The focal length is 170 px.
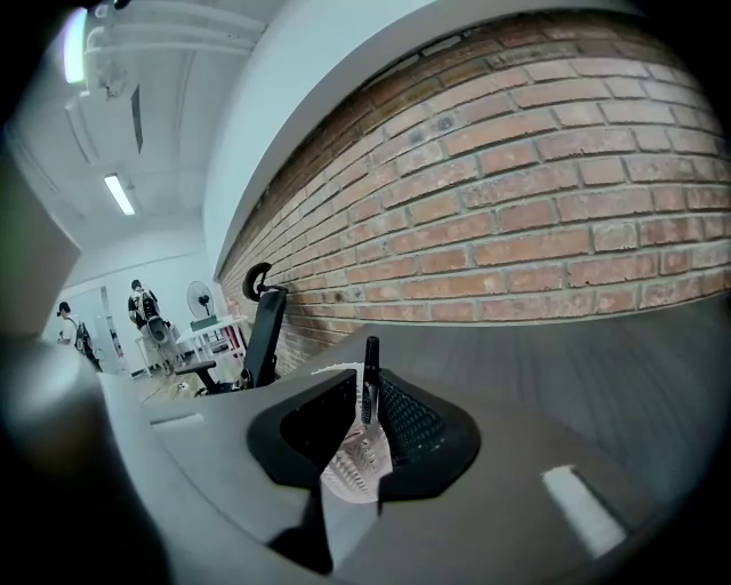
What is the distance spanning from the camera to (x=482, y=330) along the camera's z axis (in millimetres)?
313

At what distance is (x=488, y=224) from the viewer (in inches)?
11.05

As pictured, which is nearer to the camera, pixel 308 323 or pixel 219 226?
pixel 308 323

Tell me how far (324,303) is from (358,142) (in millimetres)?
564

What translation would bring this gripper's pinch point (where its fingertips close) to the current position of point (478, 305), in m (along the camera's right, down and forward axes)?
(0.248, -0.014, 0.224)

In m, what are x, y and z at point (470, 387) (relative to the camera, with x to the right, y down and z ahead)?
(0.139, 0.134, 0.190)

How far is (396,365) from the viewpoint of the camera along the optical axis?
0.953 feet

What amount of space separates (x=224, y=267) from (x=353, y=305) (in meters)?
2.660

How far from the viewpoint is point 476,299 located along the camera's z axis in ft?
1.081

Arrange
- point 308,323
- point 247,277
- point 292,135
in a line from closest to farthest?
point 292,135
point 247,277
point 308,323

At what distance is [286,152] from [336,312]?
0.643 meters

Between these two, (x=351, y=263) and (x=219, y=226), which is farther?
(x=219, y=226)

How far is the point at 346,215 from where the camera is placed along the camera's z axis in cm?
49.4

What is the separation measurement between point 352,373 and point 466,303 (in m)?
0.338

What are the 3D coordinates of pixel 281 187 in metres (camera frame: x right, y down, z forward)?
(-0.392, -0.464, 0.688)

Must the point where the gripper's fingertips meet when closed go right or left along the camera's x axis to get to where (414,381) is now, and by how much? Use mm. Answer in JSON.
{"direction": "right", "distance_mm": 81}

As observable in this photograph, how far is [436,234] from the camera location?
0.351 meters

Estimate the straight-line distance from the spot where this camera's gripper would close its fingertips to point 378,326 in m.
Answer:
0.392

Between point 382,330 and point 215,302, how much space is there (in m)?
4.085

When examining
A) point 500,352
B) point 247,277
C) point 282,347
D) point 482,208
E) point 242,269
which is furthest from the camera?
point 242,269

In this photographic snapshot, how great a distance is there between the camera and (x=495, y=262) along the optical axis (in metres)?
0.290

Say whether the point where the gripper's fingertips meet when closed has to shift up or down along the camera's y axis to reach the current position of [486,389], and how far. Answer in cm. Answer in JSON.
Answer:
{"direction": "down", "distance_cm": 7.9}

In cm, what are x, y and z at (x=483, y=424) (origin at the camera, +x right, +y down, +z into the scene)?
(12.5, 14.6, 13.2)

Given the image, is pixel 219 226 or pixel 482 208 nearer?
pixel 482 208

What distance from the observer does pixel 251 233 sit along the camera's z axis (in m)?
1.055

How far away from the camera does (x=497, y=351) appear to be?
23.7 cm

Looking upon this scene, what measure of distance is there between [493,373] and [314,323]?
27.85 inches
